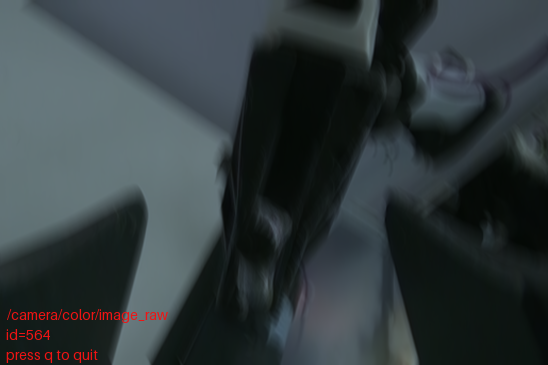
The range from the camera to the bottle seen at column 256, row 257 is 16 cm.
